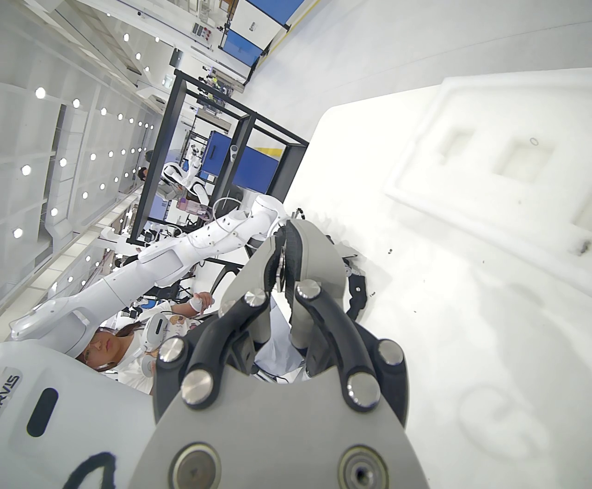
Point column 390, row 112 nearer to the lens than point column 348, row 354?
no

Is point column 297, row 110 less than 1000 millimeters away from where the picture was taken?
no

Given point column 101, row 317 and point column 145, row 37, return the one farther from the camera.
point column 145, row 37

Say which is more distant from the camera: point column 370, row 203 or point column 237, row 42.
point column 237, row 42

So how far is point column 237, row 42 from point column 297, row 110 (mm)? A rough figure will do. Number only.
3149

